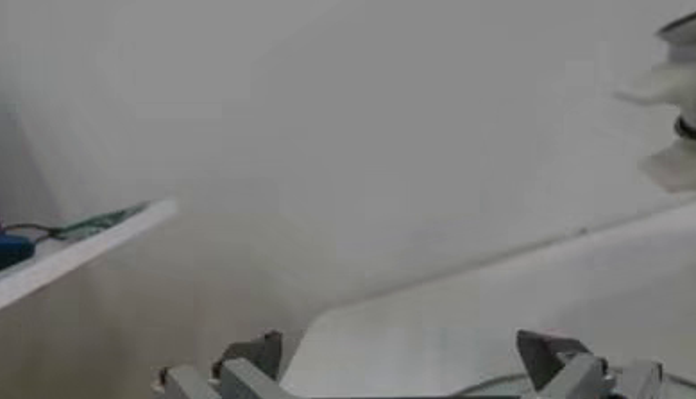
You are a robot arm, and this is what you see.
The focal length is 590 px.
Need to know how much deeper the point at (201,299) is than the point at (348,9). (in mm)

About 117 millimetres

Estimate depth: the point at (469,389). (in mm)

About 461 millimetres

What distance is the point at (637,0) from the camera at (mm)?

About 643 millimetres

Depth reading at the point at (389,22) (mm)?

About 696 millimetres

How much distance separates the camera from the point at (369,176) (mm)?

About 739 millimetres

